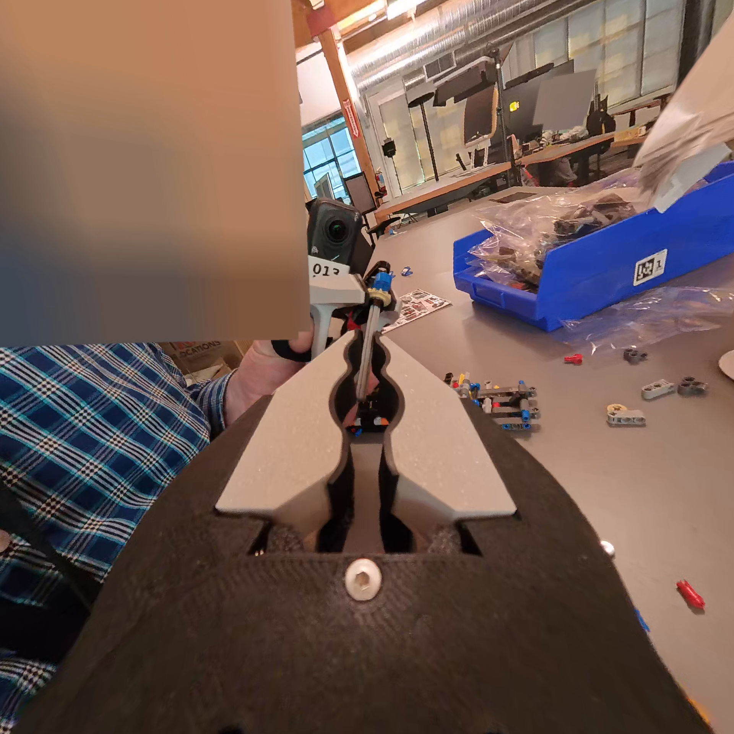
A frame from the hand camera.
[request] Tell me by how much the spot at pixel (229, 376) is farther from the camera than the spot at pixel (362, 604).
a) 385 mm
b) 575 mm
c) 258 mm
[reply] c
[request] What depth does the camera see the spot at pixel (539, 271) at?
a) 660 mm
b) 1107 mm
c) 393 mm
d) 234 mm
[reply] c
[request] Tell me if the spot at pixel (402, 341) is beyond 800 mm from the camera.
a) Yes
b) No
[reply] b
[request] What's the as-the-crow-flies distance from the spot at pixel (362, 604) to the spot at pixel (229, 376)?
a) 292 mm
b) 640 mm
c) 133 mm
d) 1402 mm
[reply] a
[request] Tell me the distance from the camera to the spot at pixel (156, 676).
a) 40 mm
b) 22 mm
c) 12 mm
[reply] a
[request] How far from the camera would you say the spot at pixel (687, 37) is?
a) 234 mm
b) 399 mm
c) 137 mm
d) 679 mm
[reply] d
[request] Please report the distance between the lens and the spot at pixel (645, 39).
a) 18852 mm
b) 4950 mm
c) 36790 mm
d) 9660 mm
[reply] b
